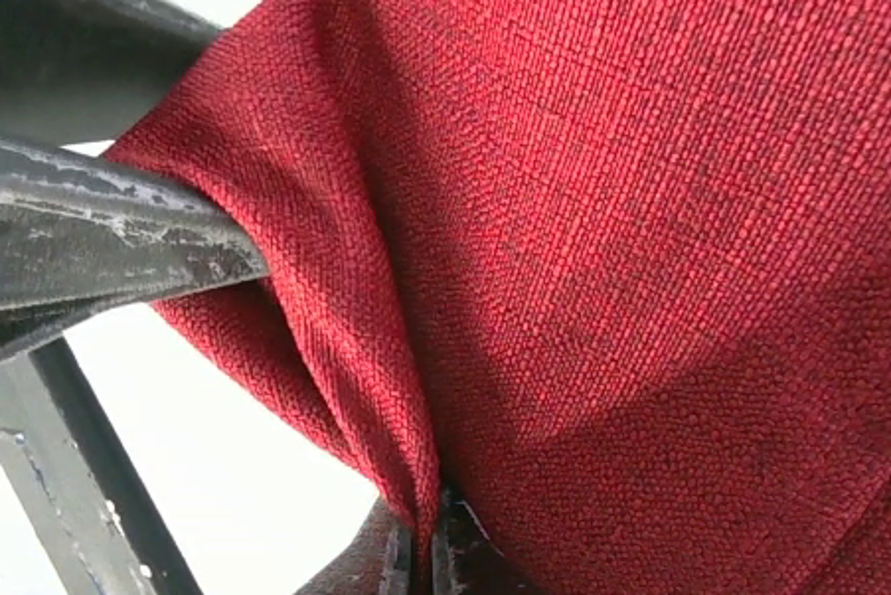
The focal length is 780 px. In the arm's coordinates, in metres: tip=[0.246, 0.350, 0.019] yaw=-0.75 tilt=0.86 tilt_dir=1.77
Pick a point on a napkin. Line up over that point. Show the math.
Napkin: pixel (720, 261)
Spot straight below the gripper: (425, 492)
Offset right in the picture ~ 0.051 m
Offset up in the picture ~ 0.055 m
Picture right, in the arm's axes = (cos(yaw), sin(yaw)) = (cos(-0.75), sin(-0.75)) = (0.732, -0.682)
Picture up, in the arm's axes = (-sin(yaw), cos(yaw)) = (0.682, 0.732)
Move = offset right * picture right + offset up * picture up = 0.051 * (0.732, -0.682) + 0.055 * (0.682, 0.732) = (0.075, 0.005) m
Target = tip + move = (0.246, 0.350) + (0.075, 0.005) = (0.321, 0.355) m
Distance to move = sqrt(0.075**2 + 0.005**2) = 0.075 m
Lined up to begin with (within 0.02 m)? 0.075 >= 0.02, so no
